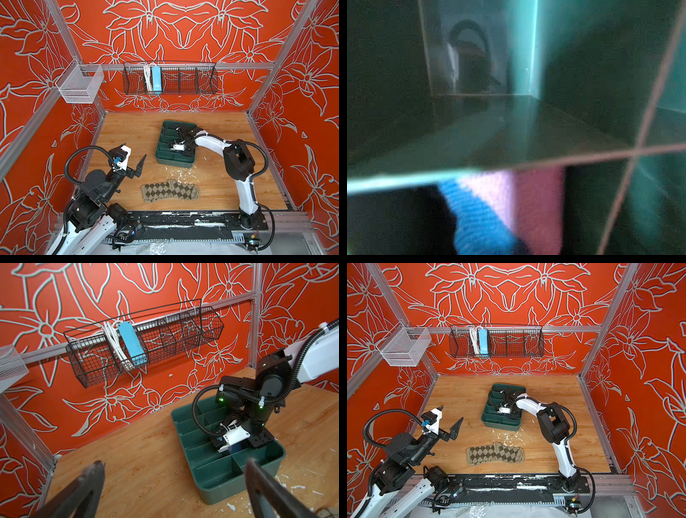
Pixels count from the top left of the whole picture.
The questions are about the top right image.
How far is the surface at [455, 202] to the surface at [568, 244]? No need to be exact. Around 58 mm.
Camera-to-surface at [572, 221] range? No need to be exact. Around 75 mm.
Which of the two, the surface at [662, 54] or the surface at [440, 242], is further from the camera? The surface at [440, 242].
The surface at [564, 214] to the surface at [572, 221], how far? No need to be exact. Around 4 mm.
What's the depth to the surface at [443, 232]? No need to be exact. Around 72 mm.
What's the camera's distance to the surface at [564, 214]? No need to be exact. Around 77 mm.
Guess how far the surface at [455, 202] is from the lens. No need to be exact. Around 62 mm.
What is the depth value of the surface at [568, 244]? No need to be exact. Around 73 mm.
